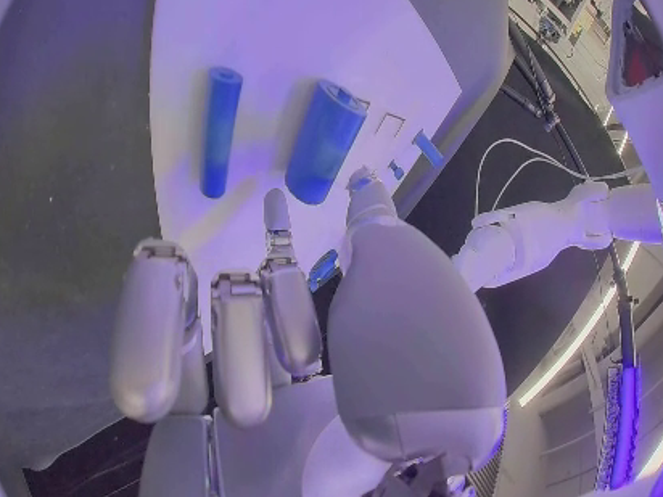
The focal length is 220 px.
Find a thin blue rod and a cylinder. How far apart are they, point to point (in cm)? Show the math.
Thin blue rod: at (221, 129), depth ≈ 7.9 cm
Cylinder: at (332, 139), depth ≈ 11.2 cm
Gap across the image ≈ 4.7 cm
Depth gap = 11.2 − 7.9 = 3.3 cm
Total distance = √(gap across the image² + depth gap²) = √(4.7² + 3.3²) = 5.7 cm
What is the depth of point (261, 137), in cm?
11.5
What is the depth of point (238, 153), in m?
0.112
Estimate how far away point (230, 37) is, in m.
0.067
